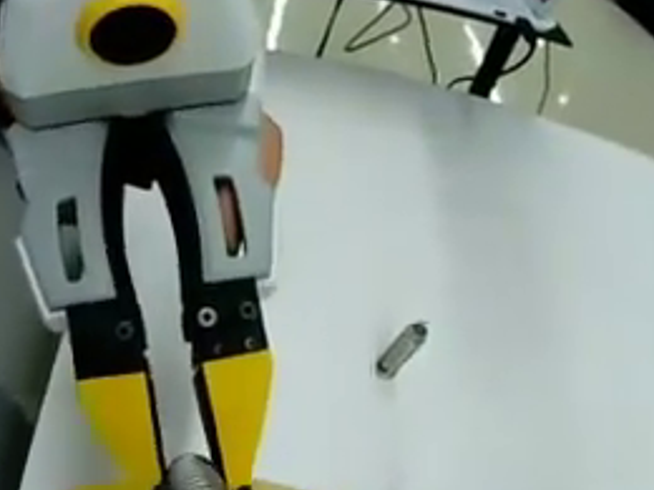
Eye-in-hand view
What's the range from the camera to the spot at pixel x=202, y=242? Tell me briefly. It's 158 mm away.
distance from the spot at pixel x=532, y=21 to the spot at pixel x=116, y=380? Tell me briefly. Just about 482 mm.
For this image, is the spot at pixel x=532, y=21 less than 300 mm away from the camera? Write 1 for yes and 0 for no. 0
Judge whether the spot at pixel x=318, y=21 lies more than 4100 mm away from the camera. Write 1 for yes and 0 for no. 0
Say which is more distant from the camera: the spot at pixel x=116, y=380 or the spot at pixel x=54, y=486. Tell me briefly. That would be the spot at pixel x=54, y=486.
